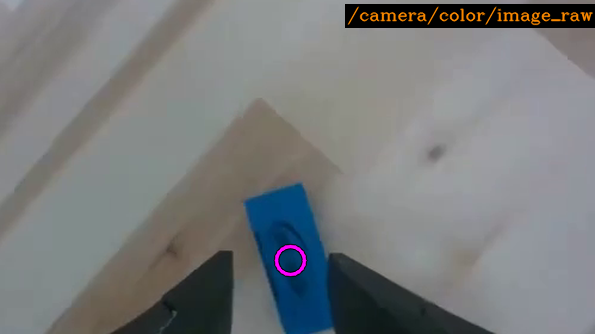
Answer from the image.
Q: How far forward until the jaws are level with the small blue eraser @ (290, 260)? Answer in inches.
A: 0.5 inches.
